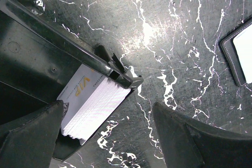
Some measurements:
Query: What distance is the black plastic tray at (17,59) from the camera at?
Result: 177 mm
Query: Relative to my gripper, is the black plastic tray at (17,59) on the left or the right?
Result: left
